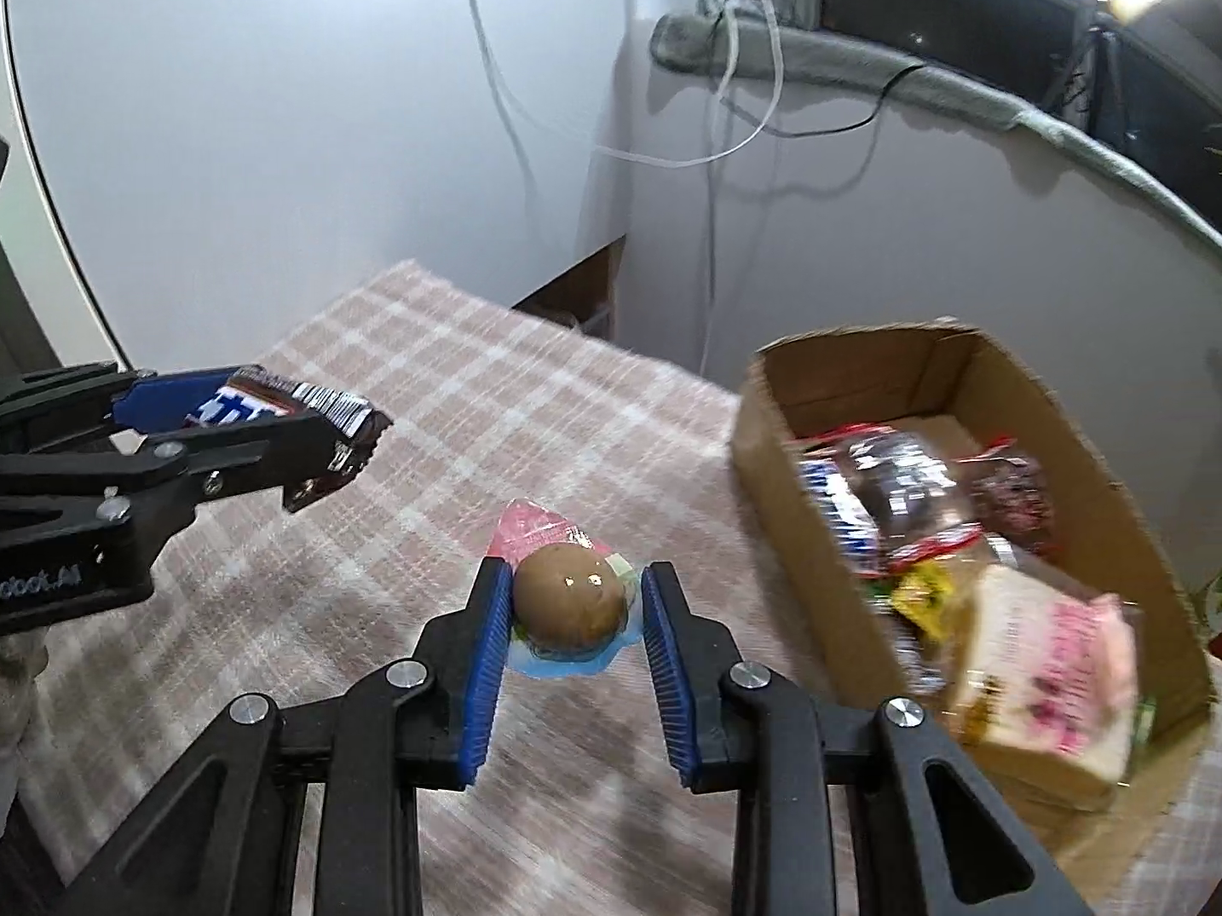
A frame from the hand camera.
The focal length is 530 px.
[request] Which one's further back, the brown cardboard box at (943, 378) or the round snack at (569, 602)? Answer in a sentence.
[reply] Of the brown cardboard box at (943, 378) and the round snack at (569, 602), the one sitting further away is the brown cardboard box.
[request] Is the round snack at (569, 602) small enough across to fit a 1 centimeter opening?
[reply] No.
